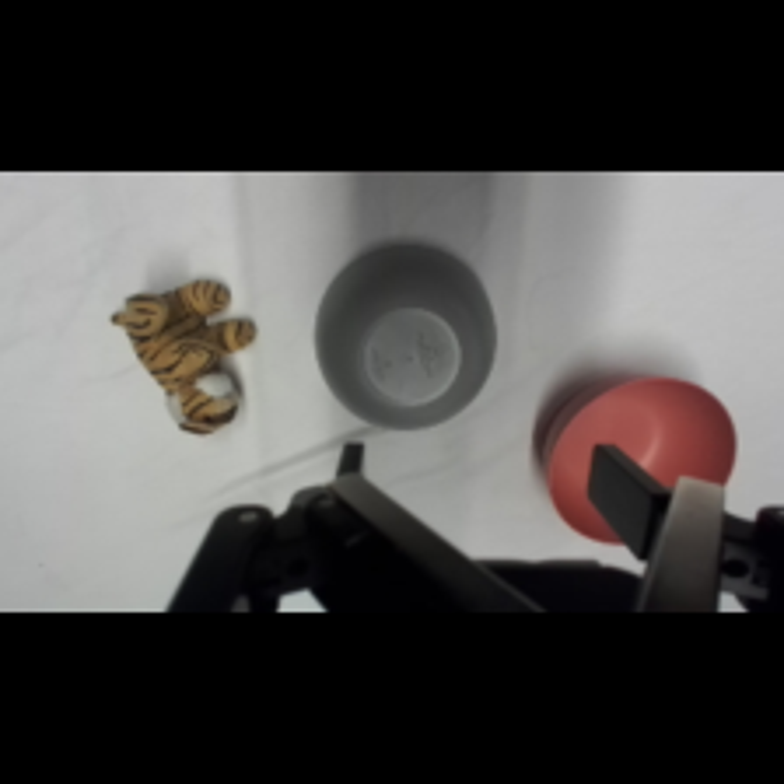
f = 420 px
- the grey bowl @ 407,334 real width (millimeters): 159
- the red bowl @ 670,428 to the grey bowl @ 407,334 dist (millimeters): 309
